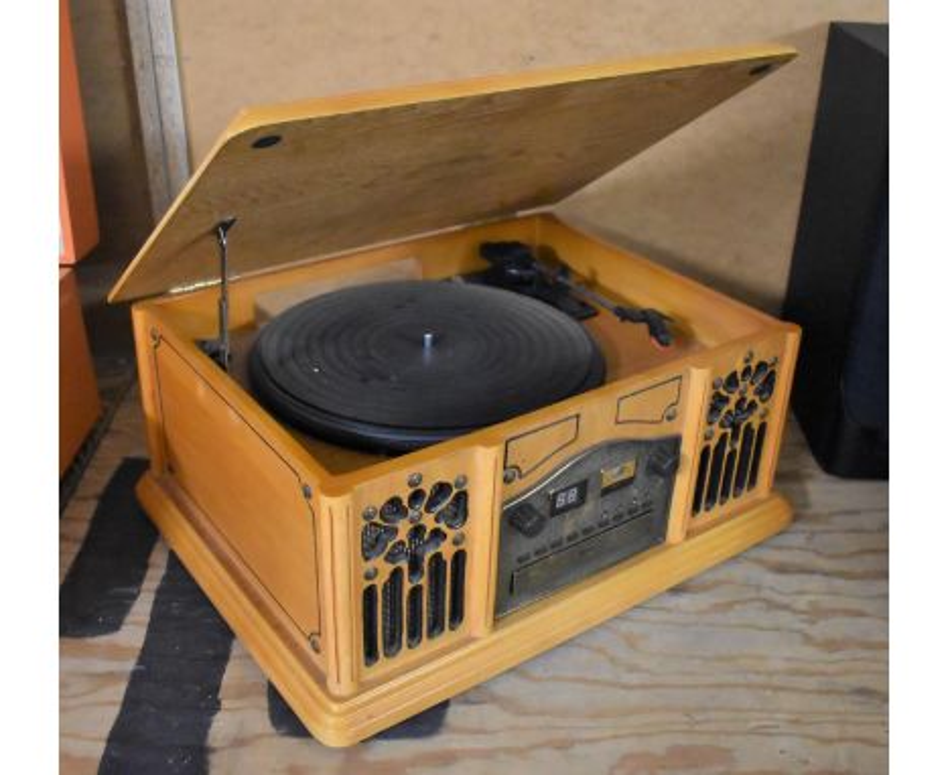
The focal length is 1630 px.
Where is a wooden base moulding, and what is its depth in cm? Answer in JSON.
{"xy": [455, 662], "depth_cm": 122.9}
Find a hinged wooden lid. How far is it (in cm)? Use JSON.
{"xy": [421, 161], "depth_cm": 125.4}
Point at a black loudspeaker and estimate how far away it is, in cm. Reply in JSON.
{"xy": [845, 260], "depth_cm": 149.4}
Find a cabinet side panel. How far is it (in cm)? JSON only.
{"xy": [242, 487], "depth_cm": 123.7}
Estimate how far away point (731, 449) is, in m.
1.369
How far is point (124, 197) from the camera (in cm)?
158.7
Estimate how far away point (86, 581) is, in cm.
134.1
